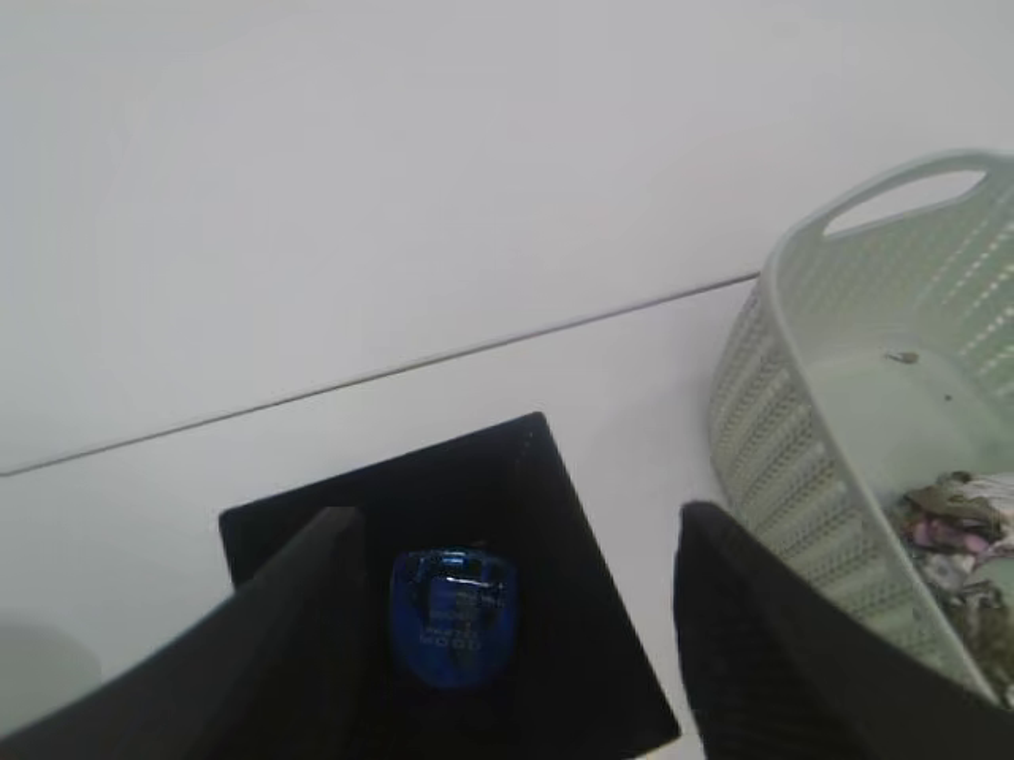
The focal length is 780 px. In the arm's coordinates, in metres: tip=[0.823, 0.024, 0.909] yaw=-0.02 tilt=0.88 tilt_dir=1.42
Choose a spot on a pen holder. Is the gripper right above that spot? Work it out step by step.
Pen holder: at (588, 634)
Going straight down, the gripper lands at: (443, 674)
Gap right in the picture ≈ 0.022 m
Gap up in the picture ≈ -0.004 m
Picture right, in the arm's axes = (cos(yaw), sin(yaw)) = (cos(-0.02), sin(-0.02)) = (1.000, -0.020)
Picture up, in the arm's axes = (-sin(yaw), cos(yaw)) = (0.020, 1.000)
Move = gap right * picture right + gap up * picture up = 0.022 * (1.000, -0.020) + (-0.004) * (0.020, 1.000) = (0.022, -0.004) m
New position = tip + move = (0.823, 0.024) + (0.022, -0.004) = (0.845, 0.020) m
Distance to move = sqrt(0.022^2 + (-0.004)^2) = 0.022 m
Lined up (within 0.02 m)? 0.022 >= 0.02, so no
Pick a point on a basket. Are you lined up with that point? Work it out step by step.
Basket: at (823, 412)
Going straight down, the gripper lands at: (443, 674)
Gap right in the picture ≈ 0.087 m
Gap up in the picture ≈ 0.054 m
Picture right, in the arm's axes = (cos(yaw), sin(yaw)) = (cos(-0.02), sin(-0.02)) = (1.000, -0.020)
Picture up, in the arm's axes = (-sin(yaw), cos(yaw)) = (0.020, 1.000)
Move = gap right * picture right + gap up * picture up = 0.087 * (1.000, -0.020) + 0.054 * (0.020, 1.000) = (0.088, 0.052) m
New position = tip + move = (0.823, 0.024) + (0.088, 0.052) = (0.911, 0.076) m
Distance to move = sqrt(0.088^2 + 0.052^2) = 0.102 m
Lined up (within 0.02 m)? 0.102 >= 0.02, so no
